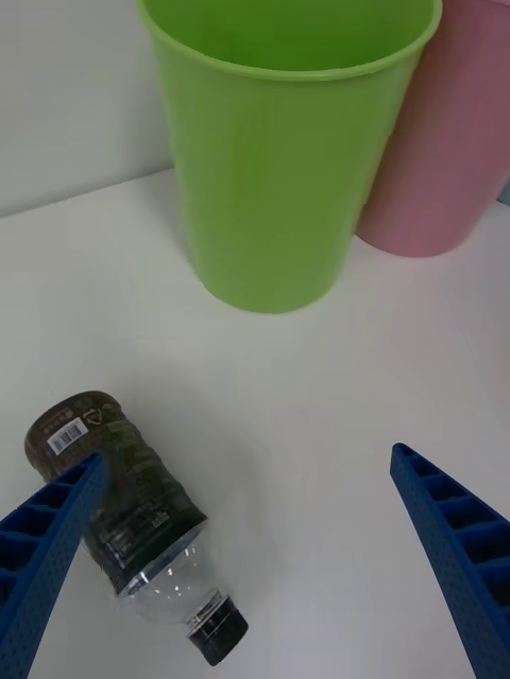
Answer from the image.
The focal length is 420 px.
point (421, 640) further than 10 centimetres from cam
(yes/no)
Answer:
yes
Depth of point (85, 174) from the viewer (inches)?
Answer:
about 17.8 inches
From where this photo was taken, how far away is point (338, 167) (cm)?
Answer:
about 24.8 centimetres
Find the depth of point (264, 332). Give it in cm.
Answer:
about 38.1 centimetres
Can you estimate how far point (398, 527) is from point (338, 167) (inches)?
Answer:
about 10.0 inches
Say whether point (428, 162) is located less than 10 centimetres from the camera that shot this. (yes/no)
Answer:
no
